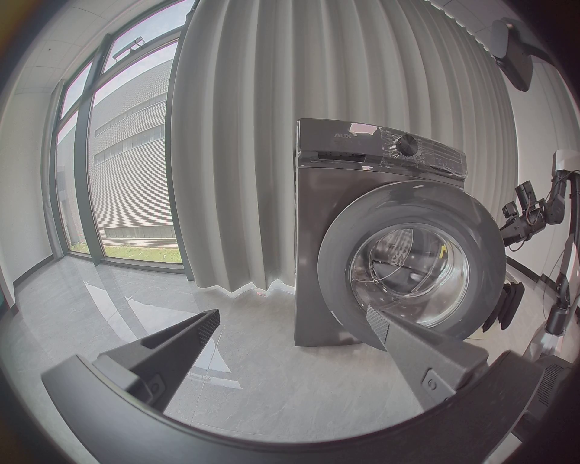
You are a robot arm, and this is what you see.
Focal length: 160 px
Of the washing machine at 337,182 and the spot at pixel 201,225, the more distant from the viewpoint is the spot at pixel 201,225.
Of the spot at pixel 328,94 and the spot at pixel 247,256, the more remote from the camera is the spot at pixel 247,256.
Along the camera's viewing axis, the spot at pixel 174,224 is 89.8 cm out.
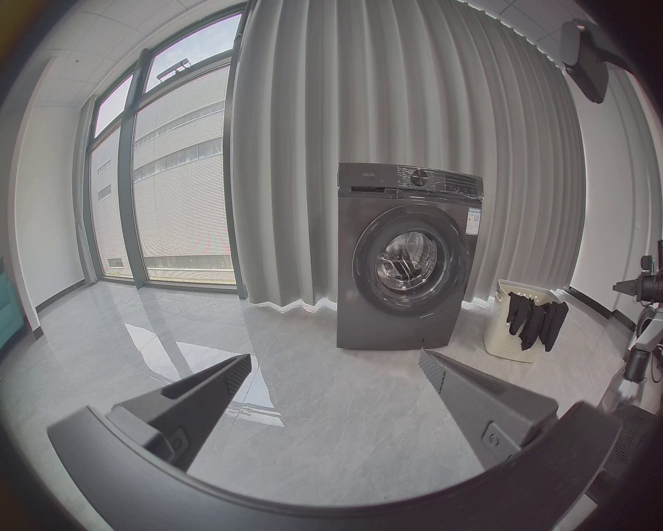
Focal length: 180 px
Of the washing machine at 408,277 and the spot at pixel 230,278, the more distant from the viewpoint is the spot at pixel 230,278.
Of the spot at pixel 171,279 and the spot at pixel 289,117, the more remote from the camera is the spot at pixel 171,279.
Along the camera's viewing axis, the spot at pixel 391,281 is 79.8 cm out.
